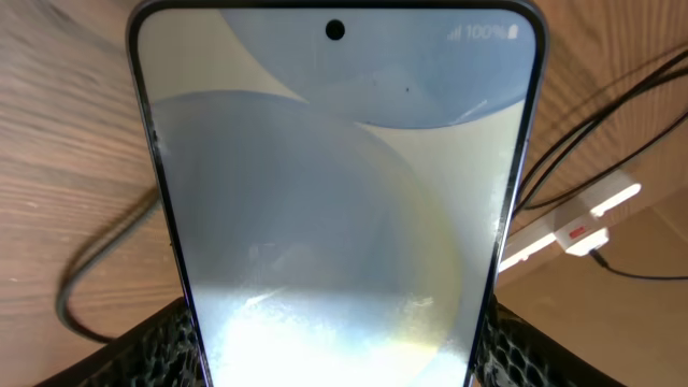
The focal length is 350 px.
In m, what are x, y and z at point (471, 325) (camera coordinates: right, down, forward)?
(0.031, 0.032, 0.085)

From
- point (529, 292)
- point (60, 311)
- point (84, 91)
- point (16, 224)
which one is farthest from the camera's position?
point (529, 292)

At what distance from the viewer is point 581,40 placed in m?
0.186

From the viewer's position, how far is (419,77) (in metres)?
0.062

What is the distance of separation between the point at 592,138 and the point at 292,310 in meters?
0.324

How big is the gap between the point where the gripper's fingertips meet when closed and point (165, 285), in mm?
188

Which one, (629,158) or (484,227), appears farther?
(629,158)

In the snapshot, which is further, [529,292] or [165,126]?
[529,292]

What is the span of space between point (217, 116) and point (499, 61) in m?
0.052

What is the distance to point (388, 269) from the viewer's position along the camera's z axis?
8.0 centimetres

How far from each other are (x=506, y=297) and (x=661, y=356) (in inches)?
11.03

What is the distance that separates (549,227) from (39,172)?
0.487 m

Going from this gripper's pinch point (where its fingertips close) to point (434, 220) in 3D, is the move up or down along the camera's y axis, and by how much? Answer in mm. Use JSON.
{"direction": "up", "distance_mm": 28}

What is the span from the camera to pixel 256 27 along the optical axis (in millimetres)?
59

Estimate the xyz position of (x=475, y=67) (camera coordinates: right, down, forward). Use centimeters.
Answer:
(2.3, -2.2, 6.1)

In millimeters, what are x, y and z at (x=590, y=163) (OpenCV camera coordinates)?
(251, -31, 353)

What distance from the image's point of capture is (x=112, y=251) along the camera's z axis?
185 millimetres

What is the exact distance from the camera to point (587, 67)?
209mm

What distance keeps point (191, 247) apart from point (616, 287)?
2.878 ft

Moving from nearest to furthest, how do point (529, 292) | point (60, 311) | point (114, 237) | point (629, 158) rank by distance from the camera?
point (114, 237) → point (60, 311) → point (629, 158) → point (529, 292)

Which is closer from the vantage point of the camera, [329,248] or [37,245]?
[329,248]

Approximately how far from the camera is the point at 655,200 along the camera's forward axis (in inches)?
25.77

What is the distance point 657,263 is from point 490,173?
2.787 ft

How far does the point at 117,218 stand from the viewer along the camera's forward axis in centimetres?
16.7

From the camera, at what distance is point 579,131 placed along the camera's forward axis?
27.8cm

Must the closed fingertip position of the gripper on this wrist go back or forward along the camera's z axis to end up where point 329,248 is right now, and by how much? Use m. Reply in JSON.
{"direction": "back", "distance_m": 0.018}

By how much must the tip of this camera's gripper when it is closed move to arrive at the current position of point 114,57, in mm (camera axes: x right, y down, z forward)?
(-71, -77, 13)
